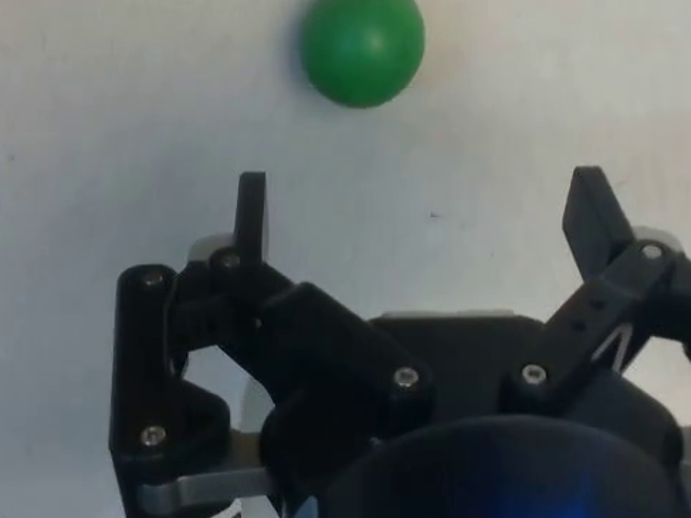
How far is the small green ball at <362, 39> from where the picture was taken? 289mm
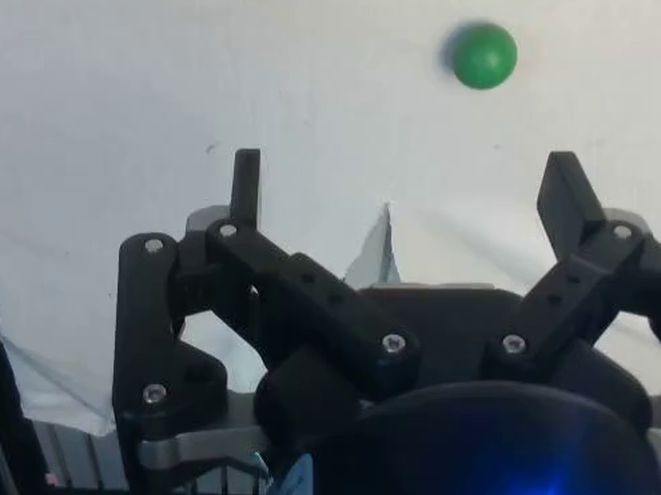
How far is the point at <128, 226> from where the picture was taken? 714mm
